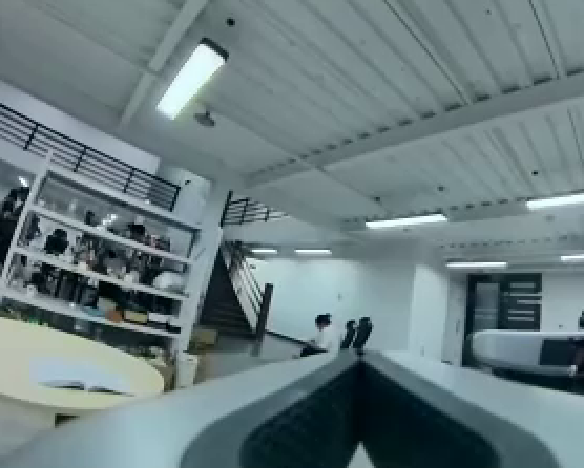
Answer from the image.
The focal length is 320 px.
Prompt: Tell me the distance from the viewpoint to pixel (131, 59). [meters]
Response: 2.60m

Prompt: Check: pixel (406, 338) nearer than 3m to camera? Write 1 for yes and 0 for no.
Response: 0

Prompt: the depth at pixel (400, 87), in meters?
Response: 2.19m

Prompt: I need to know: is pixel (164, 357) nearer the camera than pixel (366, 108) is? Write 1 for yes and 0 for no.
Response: 0

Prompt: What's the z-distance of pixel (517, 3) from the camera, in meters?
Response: 1.19m

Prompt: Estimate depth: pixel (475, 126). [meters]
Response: 2.10m

